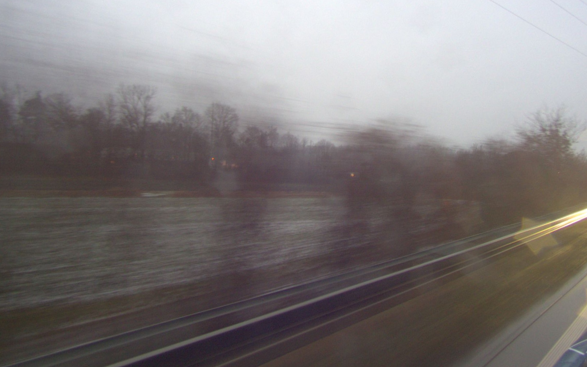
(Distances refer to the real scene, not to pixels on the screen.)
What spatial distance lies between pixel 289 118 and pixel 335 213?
6.22 feet

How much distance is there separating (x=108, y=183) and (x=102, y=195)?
18cm

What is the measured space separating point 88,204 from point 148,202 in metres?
0.75

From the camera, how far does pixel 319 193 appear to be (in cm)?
759

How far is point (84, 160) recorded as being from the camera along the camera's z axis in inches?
164

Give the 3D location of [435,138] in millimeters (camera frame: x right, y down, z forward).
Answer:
(4564, -1389, 11578)

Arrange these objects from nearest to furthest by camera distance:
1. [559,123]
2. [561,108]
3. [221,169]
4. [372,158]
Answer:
[221,169] < [372,158] < [561,108] < [559,123]

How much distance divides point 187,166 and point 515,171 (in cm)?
1321

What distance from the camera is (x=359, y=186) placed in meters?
8.25

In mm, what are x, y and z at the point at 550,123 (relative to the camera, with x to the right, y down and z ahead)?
(17310, -3873, 24313)

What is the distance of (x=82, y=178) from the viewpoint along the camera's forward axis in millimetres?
3892

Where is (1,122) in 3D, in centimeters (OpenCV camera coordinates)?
(-304, -61, 371)

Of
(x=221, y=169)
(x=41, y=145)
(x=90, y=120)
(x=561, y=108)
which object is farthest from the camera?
(x=561, y=108)

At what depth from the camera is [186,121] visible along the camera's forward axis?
5609 mm

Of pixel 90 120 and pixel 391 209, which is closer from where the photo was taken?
pixel 90 120

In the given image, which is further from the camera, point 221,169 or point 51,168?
point 221,169

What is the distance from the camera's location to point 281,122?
21.8 ft

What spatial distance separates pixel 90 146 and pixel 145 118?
30.5 inches

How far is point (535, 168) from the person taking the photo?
16.7 metres

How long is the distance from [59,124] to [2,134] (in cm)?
55

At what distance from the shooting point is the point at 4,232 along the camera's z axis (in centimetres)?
362

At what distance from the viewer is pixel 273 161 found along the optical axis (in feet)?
21.6

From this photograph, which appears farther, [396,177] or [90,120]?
[396,177]
